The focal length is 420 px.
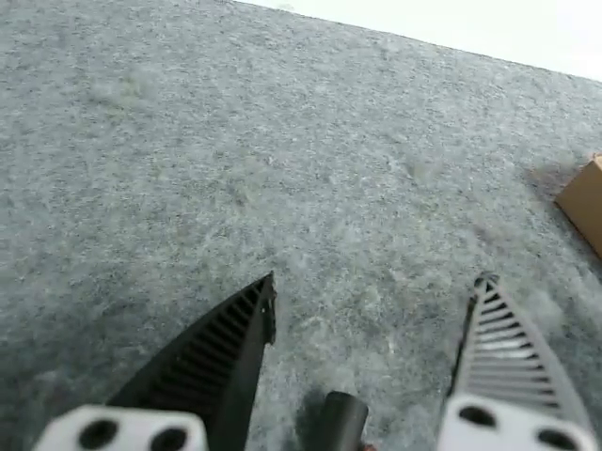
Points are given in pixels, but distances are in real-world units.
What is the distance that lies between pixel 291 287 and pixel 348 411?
0.208 feet

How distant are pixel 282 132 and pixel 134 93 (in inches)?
3.84

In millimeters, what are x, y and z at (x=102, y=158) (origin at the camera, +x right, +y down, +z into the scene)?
(-109, -37, 233)

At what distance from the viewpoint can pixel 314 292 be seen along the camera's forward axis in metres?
0.208

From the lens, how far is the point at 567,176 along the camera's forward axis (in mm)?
326

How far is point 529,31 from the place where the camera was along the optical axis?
416mm

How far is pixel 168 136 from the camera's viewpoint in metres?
0.255

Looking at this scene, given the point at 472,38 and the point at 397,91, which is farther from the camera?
the point at 472,38

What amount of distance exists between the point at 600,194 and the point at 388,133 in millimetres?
141

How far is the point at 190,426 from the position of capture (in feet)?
0.234

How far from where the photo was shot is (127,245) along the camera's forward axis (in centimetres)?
20.2

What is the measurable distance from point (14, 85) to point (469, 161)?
0.992ft

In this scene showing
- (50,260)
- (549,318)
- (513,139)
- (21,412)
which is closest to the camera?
(21,412)

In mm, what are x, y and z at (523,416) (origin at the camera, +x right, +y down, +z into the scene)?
(37, 32, 71)

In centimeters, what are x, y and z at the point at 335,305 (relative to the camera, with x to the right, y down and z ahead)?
(1.7, 3.9, 20.6)

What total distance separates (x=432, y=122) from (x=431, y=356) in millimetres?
197

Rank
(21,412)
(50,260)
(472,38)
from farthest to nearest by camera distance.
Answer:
(472,38)
(50,260)
(21,412)

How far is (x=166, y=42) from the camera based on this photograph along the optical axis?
0.318 m

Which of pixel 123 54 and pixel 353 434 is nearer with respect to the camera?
pixel 353 434

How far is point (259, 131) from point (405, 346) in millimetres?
161

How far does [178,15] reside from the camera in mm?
346

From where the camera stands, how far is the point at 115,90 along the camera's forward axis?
27.1cm
